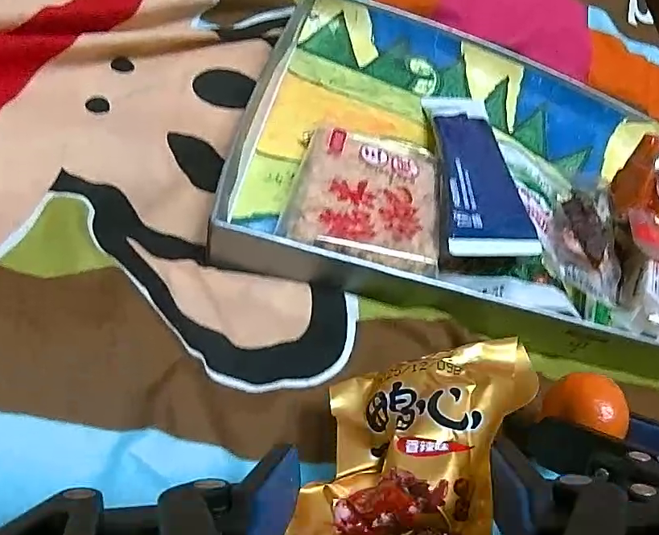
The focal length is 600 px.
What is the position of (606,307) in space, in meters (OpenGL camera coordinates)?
(0.145, -0.020, -0.289)

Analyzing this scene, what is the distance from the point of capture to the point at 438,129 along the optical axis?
353mm

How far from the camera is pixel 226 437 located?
0.20 metres

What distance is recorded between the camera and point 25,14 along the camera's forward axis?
0.26m

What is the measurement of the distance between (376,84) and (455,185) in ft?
0.41

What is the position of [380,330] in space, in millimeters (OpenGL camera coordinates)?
(21, -27, -253)

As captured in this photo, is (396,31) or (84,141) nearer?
(84,141)

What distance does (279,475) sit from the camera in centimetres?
12.1

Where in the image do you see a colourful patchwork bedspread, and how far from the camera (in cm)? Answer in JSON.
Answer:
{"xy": [26, 156], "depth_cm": 24.9}

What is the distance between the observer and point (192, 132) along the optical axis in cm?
31.0

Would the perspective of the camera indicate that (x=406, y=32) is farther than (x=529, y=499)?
Yes

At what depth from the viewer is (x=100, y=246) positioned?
232 mm

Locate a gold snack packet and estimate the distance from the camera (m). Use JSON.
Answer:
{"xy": [403, 477], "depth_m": 0.144}

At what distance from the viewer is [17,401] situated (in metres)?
0.17

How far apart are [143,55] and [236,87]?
0.06 m

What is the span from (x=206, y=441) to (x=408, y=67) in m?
0.31

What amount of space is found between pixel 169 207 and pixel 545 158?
262 millimetres

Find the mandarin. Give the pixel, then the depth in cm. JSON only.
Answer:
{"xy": [590, 401], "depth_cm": 18.7}

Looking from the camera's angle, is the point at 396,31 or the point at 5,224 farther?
the point at 396,31

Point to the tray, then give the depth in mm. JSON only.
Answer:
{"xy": [259, 132], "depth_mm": 324}

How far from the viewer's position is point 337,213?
0.28 metres
